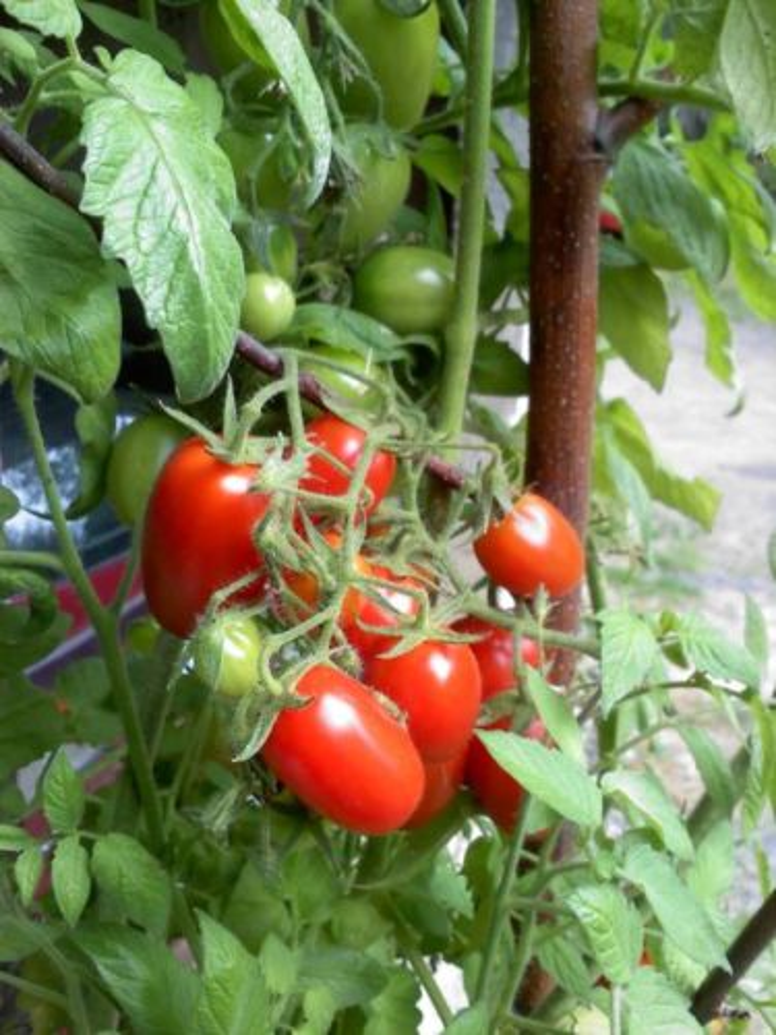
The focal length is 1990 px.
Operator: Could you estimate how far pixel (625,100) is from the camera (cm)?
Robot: 80.1 cm
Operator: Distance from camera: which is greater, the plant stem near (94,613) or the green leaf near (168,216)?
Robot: the plant stem
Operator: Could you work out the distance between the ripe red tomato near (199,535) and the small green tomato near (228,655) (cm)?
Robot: 5.0 cm
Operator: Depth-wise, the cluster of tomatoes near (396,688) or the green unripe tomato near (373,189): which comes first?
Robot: the cluster of tomatoes
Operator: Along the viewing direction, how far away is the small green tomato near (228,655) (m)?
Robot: 0.629 m
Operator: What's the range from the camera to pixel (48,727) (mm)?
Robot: 779 mm
